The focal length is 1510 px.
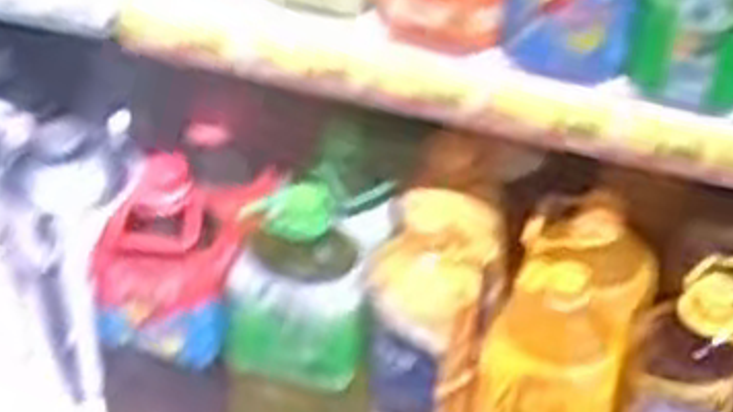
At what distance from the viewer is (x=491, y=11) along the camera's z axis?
1.017m

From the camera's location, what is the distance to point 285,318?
1140mm

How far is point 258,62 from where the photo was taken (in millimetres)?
1082

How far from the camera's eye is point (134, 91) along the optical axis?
1282 millimetres

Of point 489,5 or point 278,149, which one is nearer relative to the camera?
point 489,5

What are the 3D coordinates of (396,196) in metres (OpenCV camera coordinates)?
(0.023, -0.007, 1.169)

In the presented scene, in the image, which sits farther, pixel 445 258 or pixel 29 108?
pixel 29 108

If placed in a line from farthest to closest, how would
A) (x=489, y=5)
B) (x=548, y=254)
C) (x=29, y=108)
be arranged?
(x=29, y=108), (x=548, y=254), (x=489, y=5)

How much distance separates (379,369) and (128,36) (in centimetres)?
30.8

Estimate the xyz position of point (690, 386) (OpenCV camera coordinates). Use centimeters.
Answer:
(23.0, 12.8, 105.4)

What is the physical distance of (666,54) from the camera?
3.264 feet

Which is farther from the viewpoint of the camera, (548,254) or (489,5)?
(548,254)

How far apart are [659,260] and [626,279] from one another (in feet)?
0.164

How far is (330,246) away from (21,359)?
12.20 inches

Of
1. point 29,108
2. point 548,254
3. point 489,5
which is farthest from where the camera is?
point 29,108

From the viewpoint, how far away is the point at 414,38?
3.446 feet

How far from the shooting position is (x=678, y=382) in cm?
105.5

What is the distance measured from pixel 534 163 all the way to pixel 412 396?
8.08 inches

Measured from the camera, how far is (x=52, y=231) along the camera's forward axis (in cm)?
121.4

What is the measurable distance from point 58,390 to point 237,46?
399mm

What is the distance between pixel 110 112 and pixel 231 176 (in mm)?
153

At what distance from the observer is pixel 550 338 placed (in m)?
1.076

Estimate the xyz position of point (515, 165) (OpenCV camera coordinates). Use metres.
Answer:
(0.118, -0.032, 1.186)
